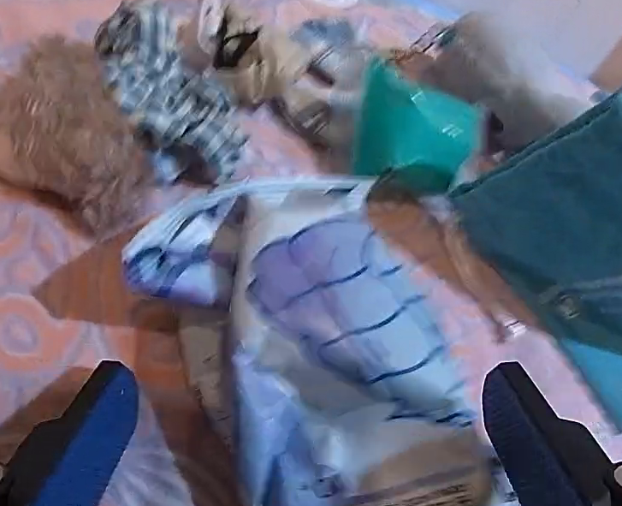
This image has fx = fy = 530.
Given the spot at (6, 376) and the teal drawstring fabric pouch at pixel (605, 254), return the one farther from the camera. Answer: Between the spot at (6, 376) and the teal drawstring fabric pouch at pixel (605, 254), the more distant from the lens is the teal drawstring fabric pouch at pixel (605, 254).
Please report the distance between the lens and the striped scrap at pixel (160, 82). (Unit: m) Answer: The striped scrap at pixel (160, 82) sits 0.144 m from the camera.
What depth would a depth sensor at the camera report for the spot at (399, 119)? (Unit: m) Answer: The z-distance from the camera to the spot at (399, 119) is 0.179 m.
